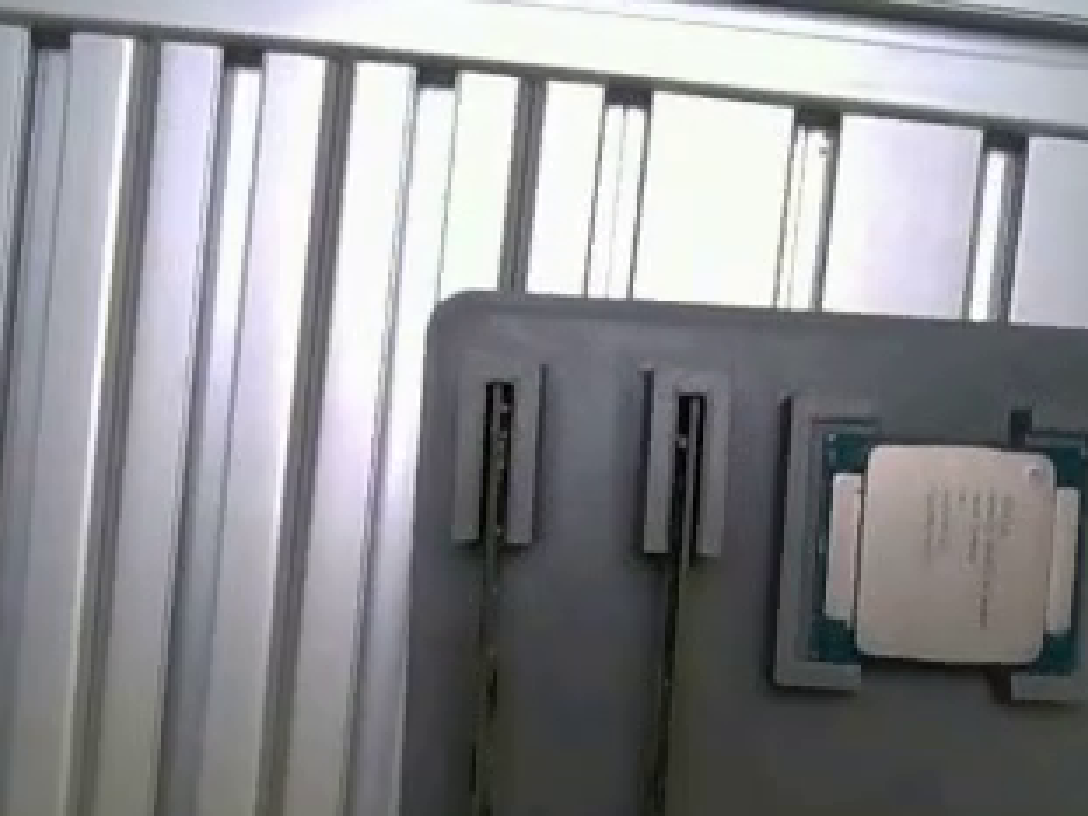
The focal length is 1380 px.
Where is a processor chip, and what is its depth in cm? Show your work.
Position in the image: (960, 523)
Edge pixels: (962, 446), (962, 663)
Apparent span = 663 - 446 = 217 px
Real span ≈ 4.2 cm
Distance = focal length * real span / apparent span = 1380 * 4.2 / 217 = 26.7 cm
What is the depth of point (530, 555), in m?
0.280
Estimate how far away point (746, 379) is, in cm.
27.8
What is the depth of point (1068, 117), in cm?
28.5
